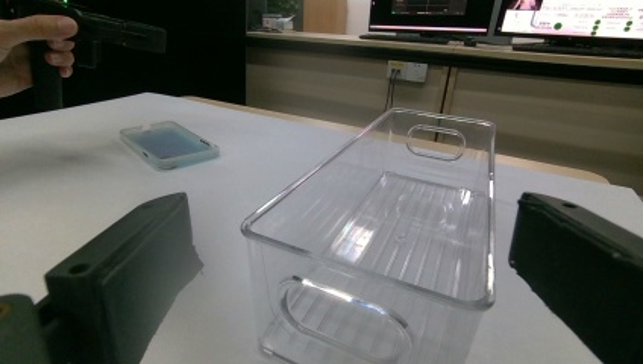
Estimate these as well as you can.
Estimate depth: the spot at pixel [123, 207]. Use centimeters. Format: JSON Answer: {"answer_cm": 29.0}
I'm trying to tell which is farther from the camera, the phone case at [172, 144] or the spot at pixel [354, 100]. Format: JSON Answer: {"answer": "spot at pixel [354, 100]"}
what depth is the spot at pixel [331, 345] at
Use centimeters. Format: JSON Answer: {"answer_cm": 14.8}
16 cm — is the spot at pixel [40, 252] closer than that to the camera? Format: JSON Answer: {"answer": false}
does the spot at pixel [457, 96] exceed 270 cm in distance from the camera
Format: JSON Answer: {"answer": false}
Work out how far the spot at pixel [234, 43] is from the camera's viewpoint. Use centimeters. Format: JSON Answer: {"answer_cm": 136.2}
If I'm looking through this camera, how far away is the spot at pixel [573, 200] in centimeters? Format: JSON Answer: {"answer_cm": 33.1}
Estimate, in the real 3D scene, the distance from the spot at pixel [457, 96] to the phone case at [172, 144]. Use centimeters. Format: JSON Answer: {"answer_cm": 131.8}
